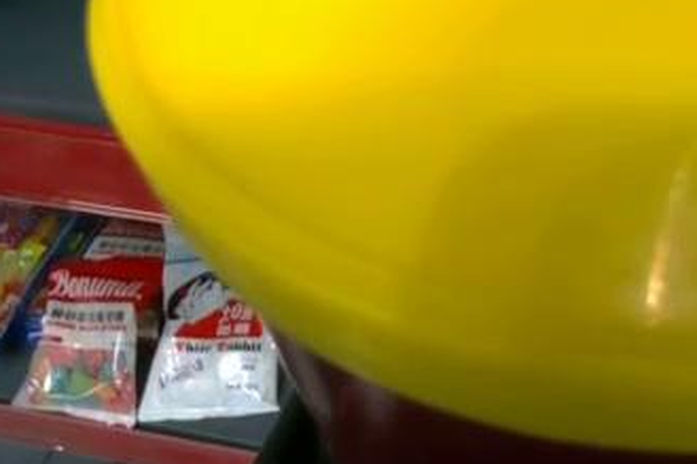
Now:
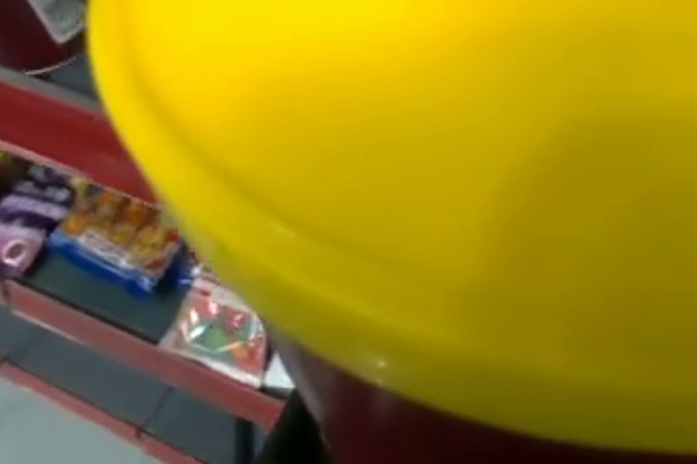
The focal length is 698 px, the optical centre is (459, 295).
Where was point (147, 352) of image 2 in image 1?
[1, 414]
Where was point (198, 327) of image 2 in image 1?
[55, 376]
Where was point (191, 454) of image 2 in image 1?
out of view
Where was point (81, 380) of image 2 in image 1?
out of view
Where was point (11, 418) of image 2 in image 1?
out of view
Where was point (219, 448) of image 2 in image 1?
out of view
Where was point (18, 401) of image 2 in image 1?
out of view
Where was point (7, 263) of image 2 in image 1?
out of view
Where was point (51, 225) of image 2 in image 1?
out of view
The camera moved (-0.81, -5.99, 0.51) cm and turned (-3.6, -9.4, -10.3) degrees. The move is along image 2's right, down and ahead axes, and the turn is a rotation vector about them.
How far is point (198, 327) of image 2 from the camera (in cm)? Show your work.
Same point in image 1: (55, 376)
Lens distortion: small
Without the rotation = (55, 376) rotated by (3.6, 9.4, 10.3) degrees = (193, 270)
Disparity in y = 270 − 327 = -57 px
Pixels from centre = 270 − 295 = -25 px
Depth = (focal length × move down − pixels from centre × move ahead) ÷ disparity = (698 × (-5.99) − (-25) × 0.51) ÷ (-57) = (-4181.02 − (-12.75)) ÷ (-57) = -4168.27 ÷ (-57) = 73.1 cm
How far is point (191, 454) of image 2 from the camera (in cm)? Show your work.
Same point in image 1: out of view, so can't triangulate
Estimated depth ≈ 109.8 cm
